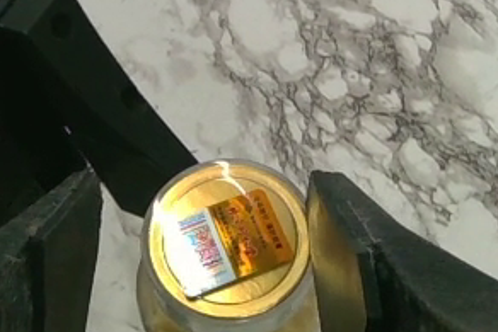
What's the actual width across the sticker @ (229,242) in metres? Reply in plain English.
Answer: About 0.018 meters, judging by the image.
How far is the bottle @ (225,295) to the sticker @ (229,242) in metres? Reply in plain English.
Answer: 0.011 meters
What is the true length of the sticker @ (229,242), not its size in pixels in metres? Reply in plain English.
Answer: Maybe 0.025 meters.
